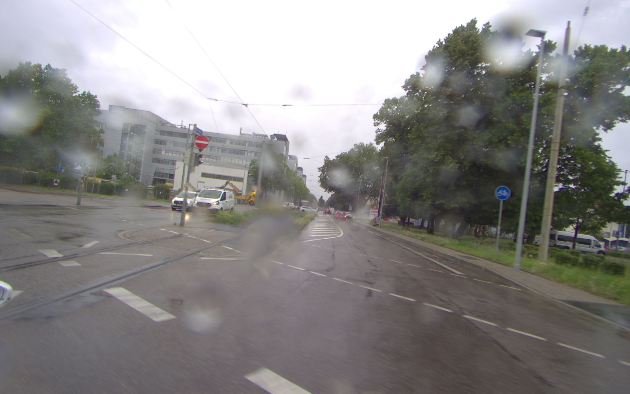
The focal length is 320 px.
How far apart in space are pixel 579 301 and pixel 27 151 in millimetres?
55752

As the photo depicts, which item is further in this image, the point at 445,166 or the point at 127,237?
the point at 445,166

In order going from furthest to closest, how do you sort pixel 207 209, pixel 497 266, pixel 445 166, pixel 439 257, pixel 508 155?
pixel 508 155 → pixel 445 166 → pixel 207 209 → pixel 439 257 → pixel 497 266

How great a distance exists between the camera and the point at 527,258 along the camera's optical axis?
15.0 m

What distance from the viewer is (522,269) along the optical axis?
12064mm

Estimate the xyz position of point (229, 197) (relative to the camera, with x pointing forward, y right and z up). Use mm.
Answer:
(25184, -6791, 612)

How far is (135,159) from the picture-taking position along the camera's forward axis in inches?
518

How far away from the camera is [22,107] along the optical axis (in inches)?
1622

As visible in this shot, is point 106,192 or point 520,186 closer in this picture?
point 520,186

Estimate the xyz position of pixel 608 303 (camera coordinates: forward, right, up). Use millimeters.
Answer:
(8649, 7809, -2515)

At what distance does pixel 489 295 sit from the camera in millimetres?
7797

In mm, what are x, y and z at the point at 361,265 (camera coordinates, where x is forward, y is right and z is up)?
(9533, 1319, -1692)

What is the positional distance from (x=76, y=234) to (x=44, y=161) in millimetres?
50595

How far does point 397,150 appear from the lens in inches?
2055

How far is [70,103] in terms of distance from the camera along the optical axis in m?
43.8

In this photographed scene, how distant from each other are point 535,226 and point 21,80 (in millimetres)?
62229

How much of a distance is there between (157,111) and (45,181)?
4003cm

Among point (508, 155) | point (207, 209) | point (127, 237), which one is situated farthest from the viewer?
point (508, 155)

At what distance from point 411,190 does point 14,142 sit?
48459mm

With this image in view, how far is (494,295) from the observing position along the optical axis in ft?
26.4

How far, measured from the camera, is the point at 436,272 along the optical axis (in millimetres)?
10245

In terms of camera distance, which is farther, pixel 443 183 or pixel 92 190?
pixel 92 190

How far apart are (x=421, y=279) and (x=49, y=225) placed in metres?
11.0
